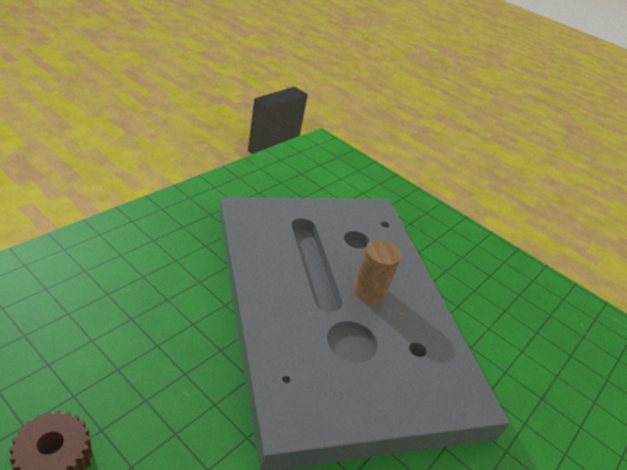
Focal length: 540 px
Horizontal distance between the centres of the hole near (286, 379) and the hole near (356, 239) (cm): 13.0
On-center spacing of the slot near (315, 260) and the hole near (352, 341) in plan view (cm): 6.7
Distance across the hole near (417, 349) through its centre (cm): 1.1
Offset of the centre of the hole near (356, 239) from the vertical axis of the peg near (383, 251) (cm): 5.0
